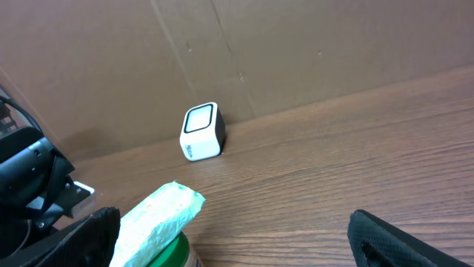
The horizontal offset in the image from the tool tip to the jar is 0.055 metres left.
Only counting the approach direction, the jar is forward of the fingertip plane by 0.089 metres.
